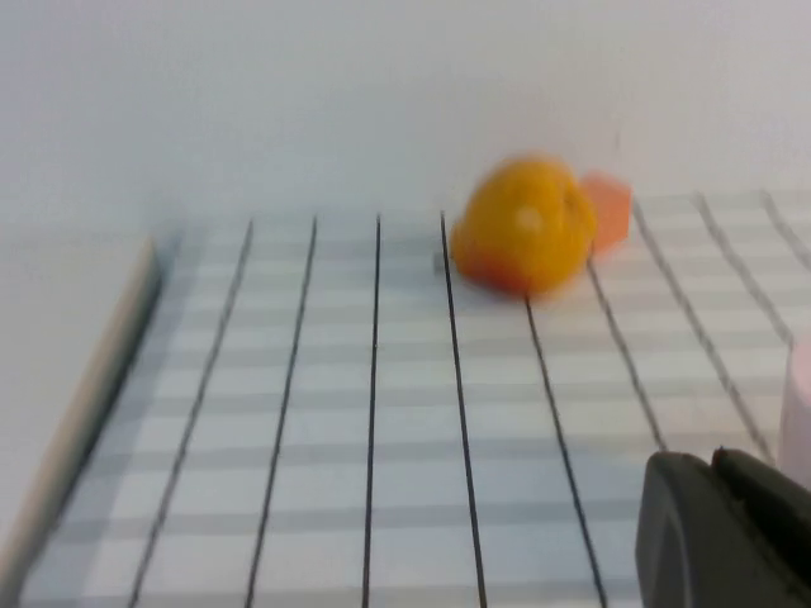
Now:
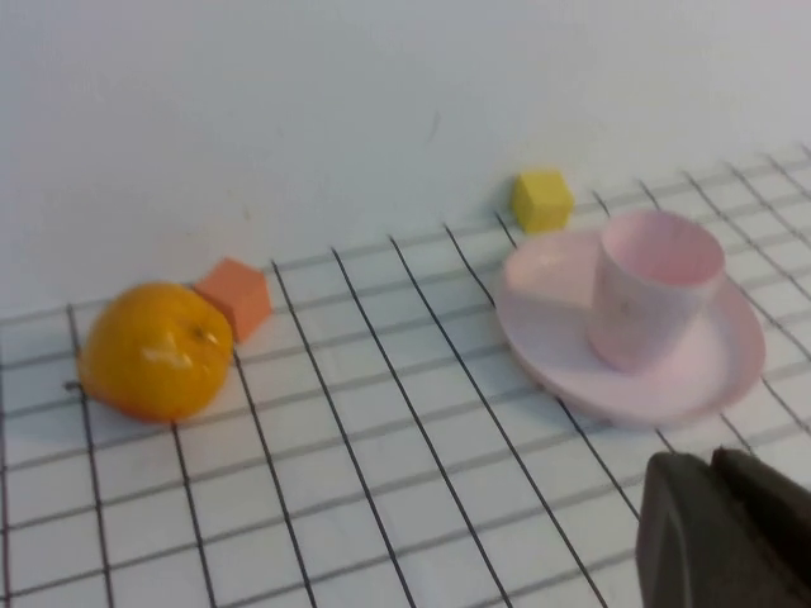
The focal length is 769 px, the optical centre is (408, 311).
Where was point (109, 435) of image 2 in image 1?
[468, 300]
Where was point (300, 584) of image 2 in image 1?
[656, 436]
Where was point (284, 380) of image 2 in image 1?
[638, 285]
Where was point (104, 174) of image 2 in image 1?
[497, 78]
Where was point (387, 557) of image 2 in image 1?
[757, 433]
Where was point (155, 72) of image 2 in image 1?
out of view
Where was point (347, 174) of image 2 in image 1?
[724, 105]
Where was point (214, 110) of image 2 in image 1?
[607, 19]
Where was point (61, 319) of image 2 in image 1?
[435, 219]
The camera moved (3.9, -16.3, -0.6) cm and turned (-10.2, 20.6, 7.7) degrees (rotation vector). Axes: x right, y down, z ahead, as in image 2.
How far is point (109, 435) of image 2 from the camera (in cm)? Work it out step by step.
Same point in image 1: (468, 300)
Lens distortion: small
Corrected for the turn = (468, 300) rotated by (10.2, -20.6, -7.7) degrees = (172, 168)
Parallax in y = 168 - 435 = -267 px
Pixels from centre = 168 - 311 = -143 px
Depth = (focal length * move down - pixels from centre * move ahead) / parallax = (769 * (-16.3) - (-143) * (-0.6)) / (-267) = (-12534.7 - 85.8) / (-267) = -12620.5 / (-267) = 47.3 cm
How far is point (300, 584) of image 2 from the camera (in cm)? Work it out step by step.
Same point in image 1: (656, 436)
Lens distortion: small
Corrected for the turn = (656, 436) rotated by (10.2, -20.6, -7.7) degrees = (375, 280)
Parallax in y = 280 - 584 = -304 px
Pixels from centre = 280 - 311 = -31 px
Depth = (focal length * move down - pixels from centre * move ahead) / parallax = (769 * (-16.3) - (-31) * (-0.6)) / (-304) = (-12534.7 - 18.6) / (-304) = -12553.3 / (-304) = 41.3 cm
